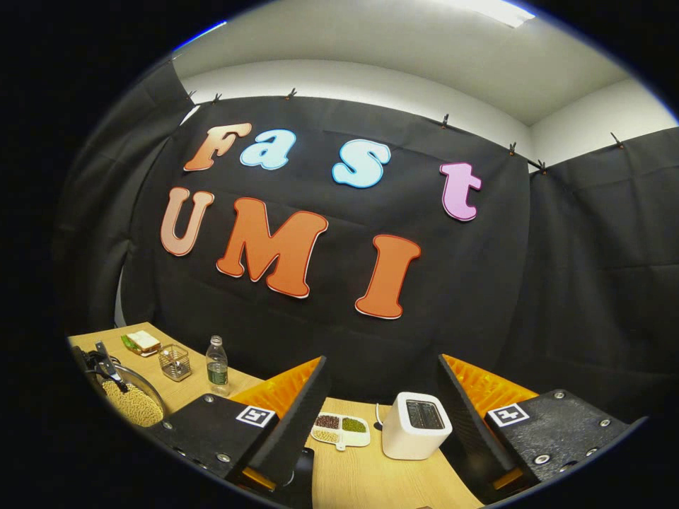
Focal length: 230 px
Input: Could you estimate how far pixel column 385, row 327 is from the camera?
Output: 66.7 centimetres or so.
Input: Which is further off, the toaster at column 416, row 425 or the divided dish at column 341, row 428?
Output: That would be the divided dish.
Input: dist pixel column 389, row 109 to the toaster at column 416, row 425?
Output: I get 125.3 centimetres.
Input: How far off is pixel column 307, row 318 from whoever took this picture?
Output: 68.0 centimetres, roughly.
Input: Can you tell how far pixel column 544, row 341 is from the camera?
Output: It's roughly 46.6 centimetres from the lens.
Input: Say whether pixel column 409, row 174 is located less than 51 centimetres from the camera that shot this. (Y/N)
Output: N
